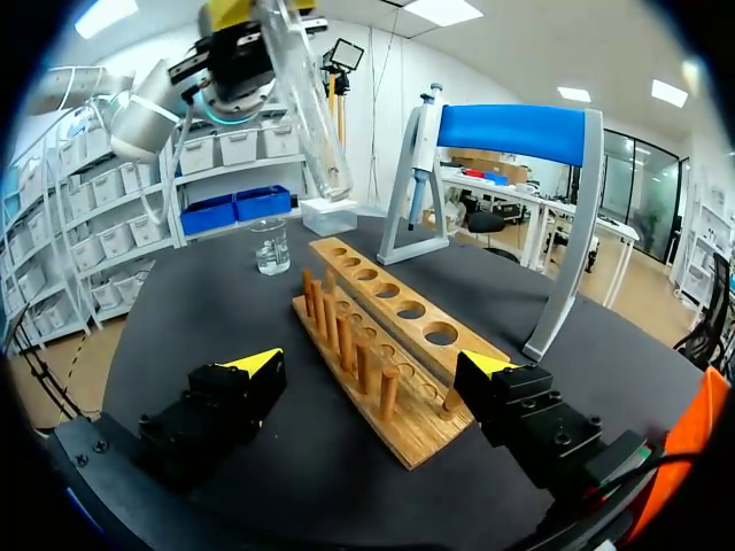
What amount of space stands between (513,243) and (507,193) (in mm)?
1296

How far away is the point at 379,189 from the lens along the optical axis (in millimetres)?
2714

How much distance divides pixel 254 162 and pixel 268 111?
429 millimetres

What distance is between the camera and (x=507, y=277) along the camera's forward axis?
1.209 feet

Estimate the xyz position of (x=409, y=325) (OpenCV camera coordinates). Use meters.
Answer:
(0.024, 0.037, 0.152)

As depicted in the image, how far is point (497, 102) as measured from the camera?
327.6 cm

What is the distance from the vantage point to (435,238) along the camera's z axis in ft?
1.59

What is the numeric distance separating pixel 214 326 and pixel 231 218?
150.3cm

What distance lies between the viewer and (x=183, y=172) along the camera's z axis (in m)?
1.18

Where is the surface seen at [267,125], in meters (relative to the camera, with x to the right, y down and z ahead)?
(-0.732, -0.993, 1.358)

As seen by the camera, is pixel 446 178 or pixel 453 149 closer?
pixel 446 178

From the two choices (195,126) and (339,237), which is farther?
(195,126)

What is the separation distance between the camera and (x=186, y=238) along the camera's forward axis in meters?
1.36

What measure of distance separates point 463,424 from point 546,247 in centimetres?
291.4

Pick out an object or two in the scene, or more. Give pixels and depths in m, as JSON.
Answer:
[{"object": "rack", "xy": [391, 304], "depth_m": 0.172}]

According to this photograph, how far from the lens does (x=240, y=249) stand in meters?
0.49

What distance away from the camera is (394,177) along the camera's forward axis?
9.040 feet

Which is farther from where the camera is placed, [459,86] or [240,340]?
[459,86]
